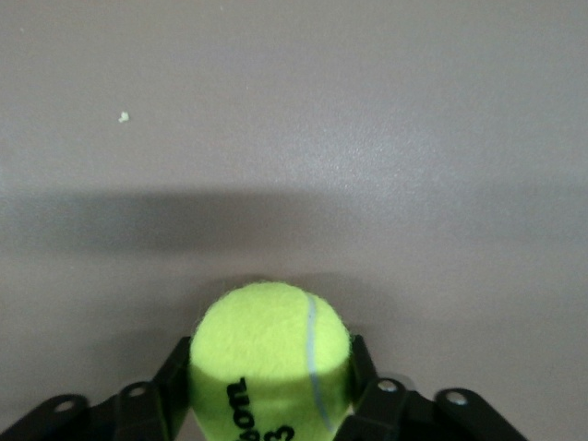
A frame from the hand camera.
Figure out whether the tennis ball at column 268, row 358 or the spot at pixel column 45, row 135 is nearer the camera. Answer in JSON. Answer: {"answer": "tennis ball at column 268, row 358"}
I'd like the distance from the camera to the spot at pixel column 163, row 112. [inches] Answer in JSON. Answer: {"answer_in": 6.4}
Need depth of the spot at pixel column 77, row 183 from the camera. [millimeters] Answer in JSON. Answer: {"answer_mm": 165}
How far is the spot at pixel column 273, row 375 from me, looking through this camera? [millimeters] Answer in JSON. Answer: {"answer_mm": 120}
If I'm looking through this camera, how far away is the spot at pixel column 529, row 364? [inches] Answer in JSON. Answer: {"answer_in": 6.9}
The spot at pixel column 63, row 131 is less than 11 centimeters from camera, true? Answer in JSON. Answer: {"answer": false}
